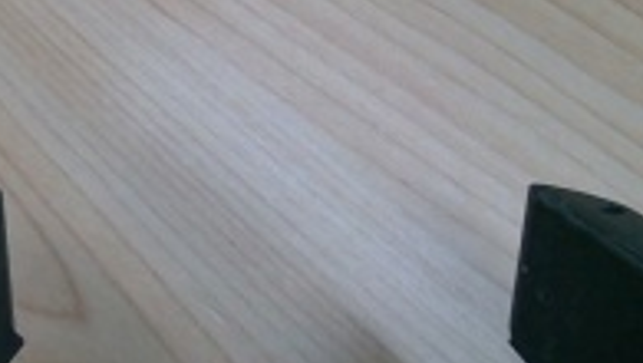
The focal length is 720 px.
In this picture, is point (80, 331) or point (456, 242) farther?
point (456, 242)

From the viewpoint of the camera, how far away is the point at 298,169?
133 mm

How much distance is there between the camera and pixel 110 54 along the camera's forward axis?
133mm

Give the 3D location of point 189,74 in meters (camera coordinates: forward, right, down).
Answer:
(0.136, -0.026, -0.021)

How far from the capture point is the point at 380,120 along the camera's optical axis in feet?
0.465

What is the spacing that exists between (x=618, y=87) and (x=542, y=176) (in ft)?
0.098

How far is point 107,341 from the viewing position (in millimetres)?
112

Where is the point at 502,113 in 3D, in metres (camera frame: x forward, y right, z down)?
(0.149, 0.035, -0.013)

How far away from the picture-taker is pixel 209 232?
0.124 metres

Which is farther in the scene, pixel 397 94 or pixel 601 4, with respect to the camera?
pixel 601 4

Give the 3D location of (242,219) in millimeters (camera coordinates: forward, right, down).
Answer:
(126, -14, 7)

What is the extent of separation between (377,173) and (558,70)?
0.158ft

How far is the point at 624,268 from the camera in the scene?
0.082m

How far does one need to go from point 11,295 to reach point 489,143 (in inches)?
3.66

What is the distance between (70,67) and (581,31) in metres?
0.108

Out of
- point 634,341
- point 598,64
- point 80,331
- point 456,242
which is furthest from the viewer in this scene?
point 598,64

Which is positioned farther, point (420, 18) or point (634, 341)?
point (420, 18)

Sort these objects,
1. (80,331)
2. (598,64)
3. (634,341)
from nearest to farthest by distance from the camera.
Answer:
(634,341) → (80,331) → (598,64)

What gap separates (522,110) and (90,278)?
0.091m

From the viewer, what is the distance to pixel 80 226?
11.8 cm

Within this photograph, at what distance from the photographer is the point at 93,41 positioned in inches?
5.26

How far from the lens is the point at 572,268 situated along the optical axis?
90 millimetres

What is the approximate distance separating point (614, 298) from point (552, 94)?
7.9 centimetres
